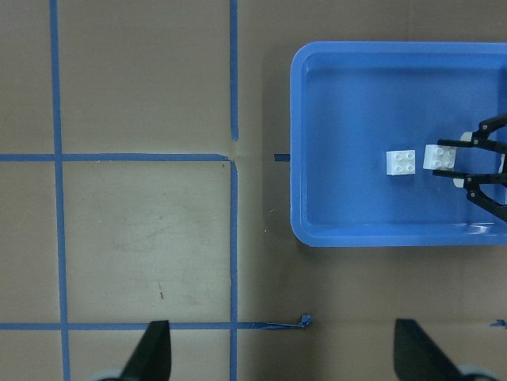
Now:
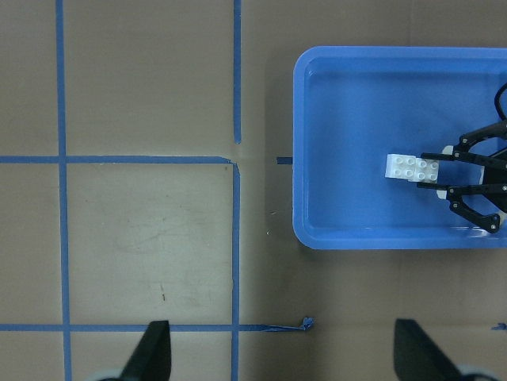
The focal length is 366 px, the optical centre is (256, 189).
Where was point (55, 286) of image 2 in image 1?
[53, 285]
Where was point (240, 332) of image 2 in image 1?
[238, 330]
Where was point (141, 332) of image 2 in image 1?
[140, 331]
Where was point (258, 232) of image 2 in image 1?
[256, 230]
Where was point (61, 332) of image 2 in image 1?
[59, 331]
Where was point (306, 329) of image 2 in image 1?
[305, 326]
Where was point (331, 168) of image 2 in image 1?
[329, 165]
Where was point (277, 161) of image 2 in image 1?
[275, 158]
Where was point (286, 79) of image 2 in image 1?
[283, 75]
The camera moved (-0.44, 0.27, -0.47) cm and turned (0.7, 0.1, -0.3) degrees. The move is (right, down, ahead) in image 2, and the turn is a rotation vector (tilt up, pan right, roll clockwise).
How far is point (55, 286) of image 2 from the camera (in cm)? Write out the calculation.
Match in image 1: (53, 285)
Lens distortion: small
Without the rotation = (53, 285) rotated by (-0.7, -0.1, 0.3) degrees = (51, 289)
Shift in x = 51 - 55 = -4 px, too small to triangulate
Depth ~ 51.9 cm
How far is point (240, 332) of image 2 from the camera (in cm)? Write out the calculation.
Match in image 1: (238, 330)
Lens distortion: small
Without the rotation = (238, 330) rotated by (-0.7, -0.1, 0.3) degrees = (237, 335)
Shift in x = 237 - 240 = -3 px, too small to triangulate
Depth ~ 52.8 cm
